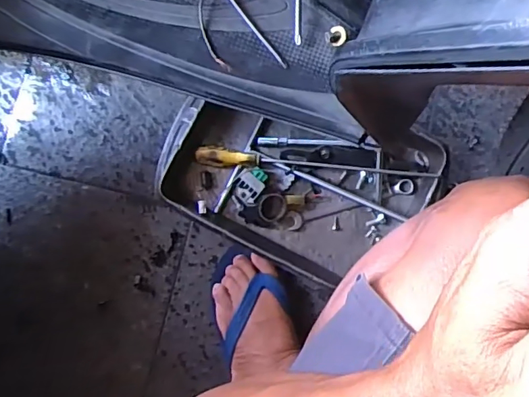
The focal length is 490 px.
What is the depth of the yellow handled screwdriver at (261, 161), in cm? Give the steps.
Edge pixels: (197, 162), (439, 174)
Actual span across the line of sight ≈ 33.8 cm
Span in pixels = √((439 − 197)² + (174 − 162)²) = 242 px
Depth = focal length × actual span ÷ span in pixels = 490 × 33.8 ÷ 242 = 68.4 cm
